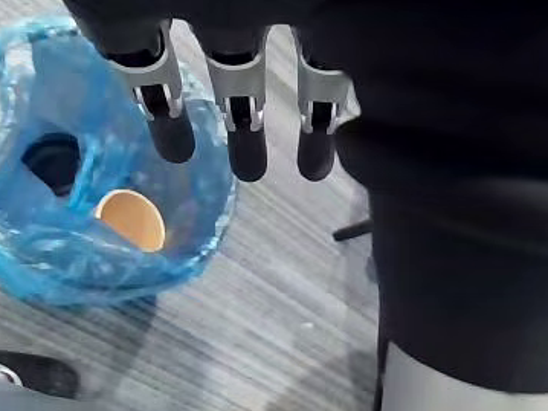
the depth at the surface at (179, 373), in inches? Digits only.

23.6

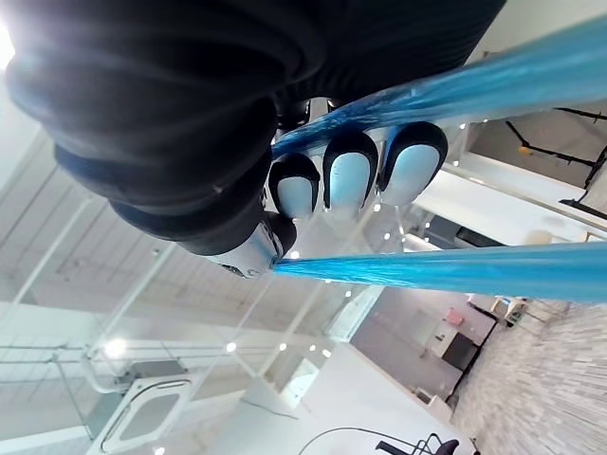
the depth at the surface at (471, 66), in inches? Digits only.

2.6

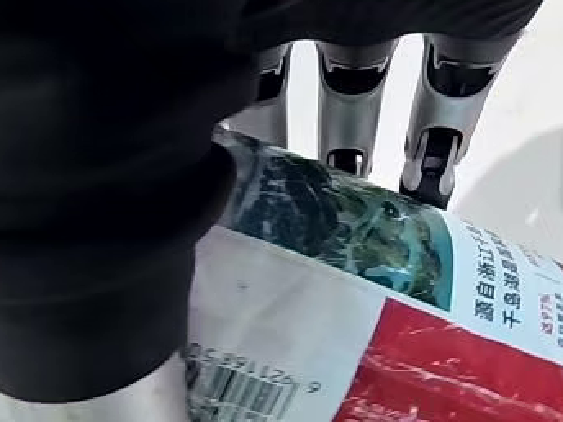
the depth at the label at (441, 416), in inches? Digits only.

3.2

